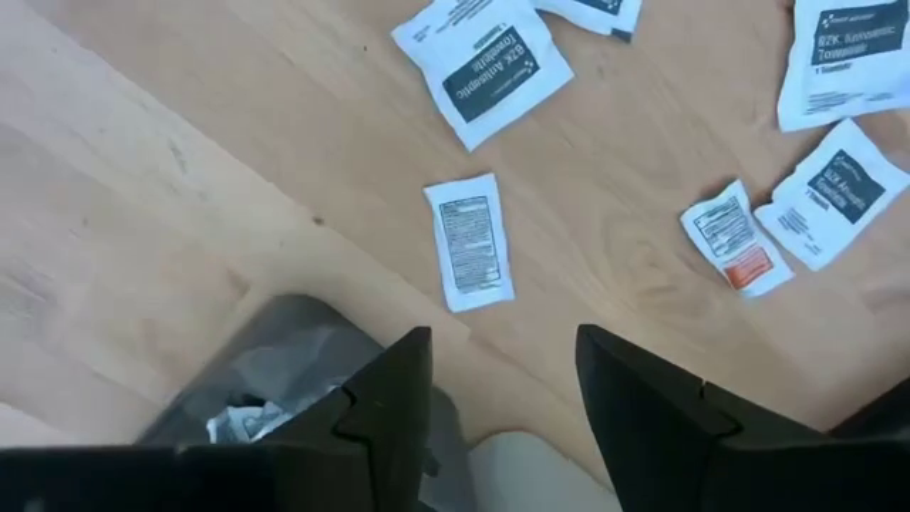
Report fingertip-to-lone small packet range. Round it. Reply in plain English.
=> The gap is 10 cm.
